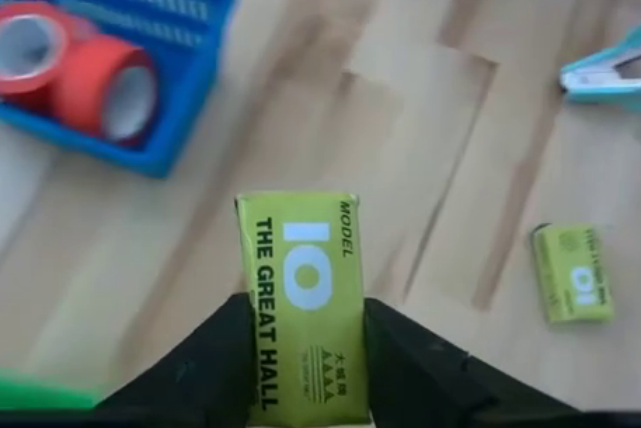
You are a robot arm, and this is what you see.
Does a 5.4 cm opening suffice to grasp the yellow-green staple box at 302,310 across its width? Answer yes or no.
yes

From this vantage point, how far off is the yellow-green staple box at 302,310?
9.8 cm.

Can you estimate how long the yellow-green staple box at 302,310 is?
I make the yellow-green staple box at 302,310 about 5.0 cm.

